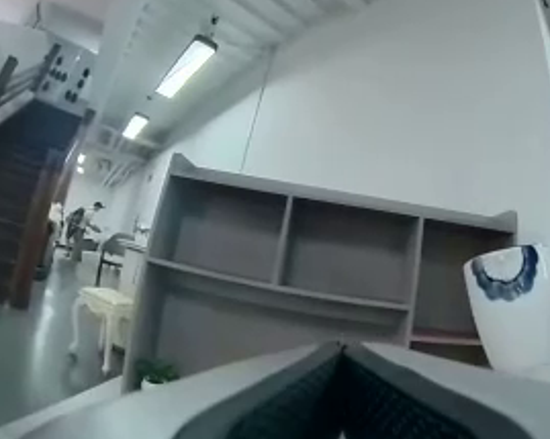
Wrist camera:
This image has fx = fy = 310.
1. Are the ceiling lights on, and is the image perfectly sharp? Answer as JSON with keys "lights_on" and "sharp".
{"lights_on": true, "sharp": false}
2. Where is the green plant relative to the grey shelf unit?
The green plant is in front of the lower left corner of the grey shelf unit.
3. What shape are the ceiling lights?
Long rectangles
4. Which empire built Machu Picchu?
The Inca Empire
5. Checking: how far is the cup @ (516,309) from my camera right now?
19.0 cm
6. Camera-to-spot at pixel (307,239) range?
82.3 cm
